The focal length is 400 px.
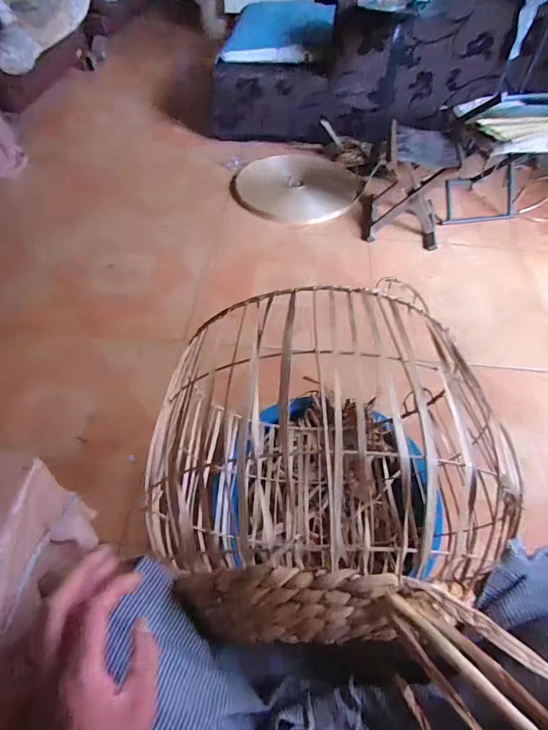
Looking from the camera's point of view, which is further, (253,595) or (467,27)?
(467,27)

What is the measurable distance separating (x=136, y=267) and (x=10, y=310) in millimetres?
427

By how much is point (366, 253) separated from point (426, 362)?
1.198m

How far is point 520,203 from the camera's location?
5.431 ft

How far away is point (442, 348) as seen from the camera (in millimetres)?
522

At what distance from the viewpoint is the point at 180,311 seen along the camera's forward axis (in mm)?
1357

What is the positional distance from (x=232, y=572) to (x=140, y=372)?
919mm

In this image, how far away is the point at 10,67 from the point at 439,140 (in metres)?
1.769

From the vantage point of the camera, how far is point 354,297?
1.718ft

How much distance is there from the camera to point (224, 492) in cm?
79.7

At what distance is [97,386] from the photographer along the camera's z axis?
117.0 centimetres

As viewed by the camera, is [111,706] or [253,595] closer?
[111,706]

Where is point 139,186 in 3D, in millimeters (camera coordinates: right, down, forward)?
(-581, -770, 1714)

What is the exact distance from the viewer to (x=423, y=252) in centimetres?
152.1

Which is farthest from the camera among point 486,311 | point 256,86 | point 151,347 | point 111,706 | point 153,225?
point 256,86

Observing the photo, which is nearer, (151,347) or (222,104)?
(151,347)

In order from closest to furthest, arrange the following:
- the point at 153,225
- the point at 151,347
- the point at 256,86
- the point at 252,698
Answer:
the point at 252,698, the point at 151,347, the point at 153,225, the point at 256,86

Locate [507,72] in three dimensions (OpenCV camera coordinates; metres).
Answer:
(0.951, -1.191, 1.620)

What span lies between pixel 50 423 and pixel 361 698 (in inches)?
38.03

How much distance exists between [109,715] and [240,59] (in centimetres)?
213.2

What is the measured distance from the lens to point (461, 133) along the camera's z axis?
52.59 inches

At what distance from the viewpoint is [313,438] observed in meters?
0.924

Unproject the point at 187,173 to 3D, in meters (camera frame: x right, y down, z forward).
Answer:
(-0.387, -0.858, 1.783)
